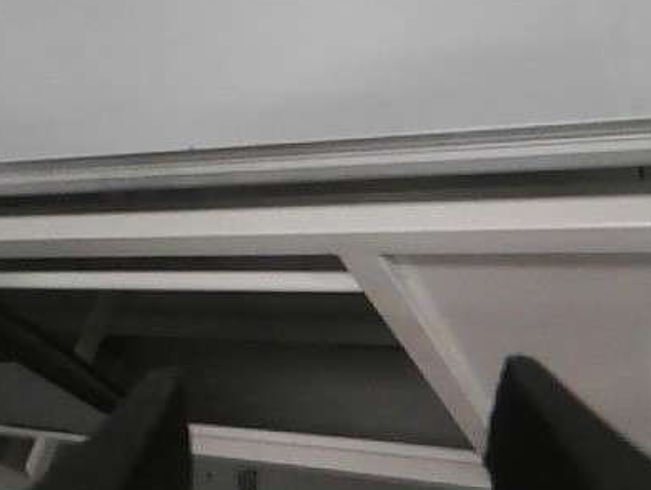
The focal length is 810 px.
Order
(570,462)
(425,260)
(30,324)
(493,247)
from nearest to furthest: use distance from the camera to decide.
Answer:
(570,462) → (493,247) → (425,260) → (30,324)

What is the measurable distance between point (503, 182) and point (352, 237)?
0.223 feet

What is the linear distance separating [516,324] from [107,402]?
0.414 meters

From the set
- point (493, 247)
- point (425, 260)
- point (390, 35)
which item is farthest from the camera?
point (425, 260)

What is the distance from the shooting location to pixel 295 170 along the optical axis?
30.2 cm

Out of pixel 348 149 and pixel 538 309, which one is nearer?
pixel 348 149

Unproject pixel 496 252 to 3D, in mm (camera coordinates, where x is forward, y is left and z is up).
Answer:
(342, -72, -3)

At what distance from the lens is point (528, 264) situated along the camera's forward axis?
34.5 centimetres

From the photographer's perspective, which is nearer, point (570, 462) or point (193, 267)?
point (570, 462)

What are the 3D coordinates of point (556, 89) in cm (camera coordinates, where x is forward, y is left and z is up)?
(24.3, -7.0, 4.7)

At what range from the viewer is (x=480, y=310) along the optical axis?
393 mm

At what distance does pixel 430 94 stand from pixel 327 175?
5.8cm

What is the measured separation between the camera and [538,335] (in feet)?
1.333

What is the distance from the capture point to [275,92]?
27.2 centimetres

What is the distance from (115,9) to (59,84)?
0.053 metres

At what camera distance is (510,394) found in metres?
0.106

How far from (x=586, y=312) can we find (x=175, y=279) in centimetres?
20.8

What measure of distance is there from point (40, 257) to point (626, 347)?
310mm

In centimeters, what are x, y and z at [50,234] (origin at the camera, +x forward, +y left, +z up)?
(40.3, 13.4, 0.6)

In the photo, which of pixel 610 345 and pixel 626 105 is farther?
pixel 610 345

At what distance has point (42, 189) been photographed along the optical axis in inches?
13.98

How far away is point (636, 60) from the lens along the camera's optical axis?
227 mm

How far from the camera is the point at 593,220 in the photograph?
0.294 metres
